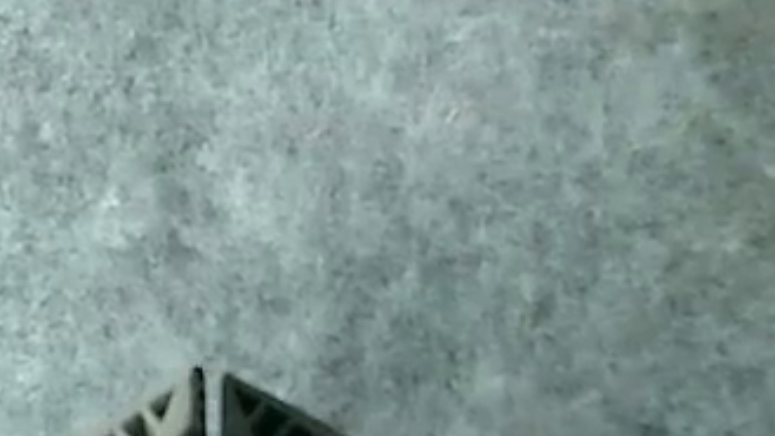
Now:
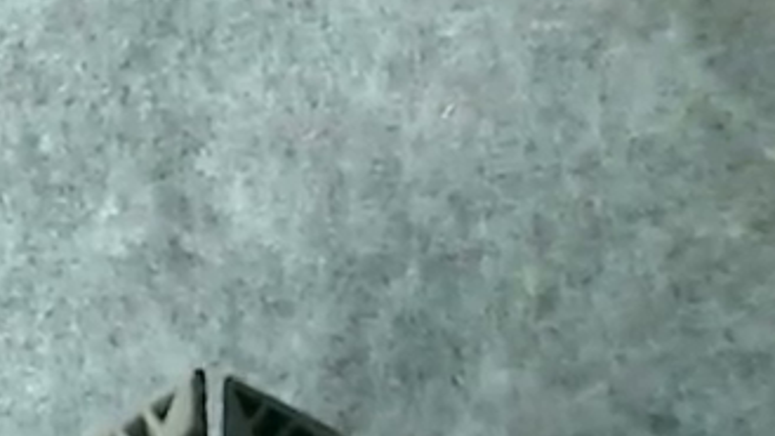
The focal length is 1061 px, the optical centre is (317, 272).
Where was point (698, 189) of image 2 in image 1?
[697, 204]
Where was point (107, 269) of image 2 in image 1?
[105, 260]
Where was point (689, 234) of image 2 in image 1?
[686, 247]
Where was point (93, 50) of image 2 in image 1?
[97, 40]
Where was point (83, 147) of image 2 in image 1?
[84, 137]
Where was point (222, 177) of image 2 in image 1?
[223, 173]
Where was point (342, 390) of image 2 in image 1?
[336, 390]
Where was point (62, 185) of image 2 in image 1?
[61, 174]
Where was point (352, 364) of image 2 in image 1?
[347, 364]
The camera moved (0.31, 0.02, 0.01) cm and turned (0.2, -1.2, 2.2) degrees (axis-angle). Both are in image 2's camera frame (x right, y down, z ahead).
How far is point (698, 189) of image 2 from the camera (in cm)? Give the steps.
Same point in image 1: (697, 204)
Lens distortion: small
Without the rotation = (697, 204) rotated by (-0.2, 1.2, -2.2) degrees = (719, 192)
Disparity in x = 719 - 698 = 21 px
Pixels from centre = 719 - 317 = 402 px
Depth = (focal length * move right - pixels from centre * move ahead) / disparity = (1061 * 0.31 - 402 * 0.01) / 21 = (328.91 - 4.02) / 21 = 324.89 / 21 = 15.5 cm
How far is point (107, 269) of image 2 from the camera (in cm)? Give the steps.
Same point in image 1: (105, 260)
Lens distortion: small
Without the rotation = (105, 260) rotated by (-0.2, 1.2, -2.2) degrees = (128, 271)
Disparity in x = 128 - 107 = 21 px
Pixels from centre = 128 - 317 = -189 px
Depth = (focal length * move right - pixels from centre * move ahead) / disparity = (1061 * 0.31 - (-189) * 0.01) / 21 = (328.91 - (-1.89)) / 21 = 330.8 / 21 = 15.8 cm
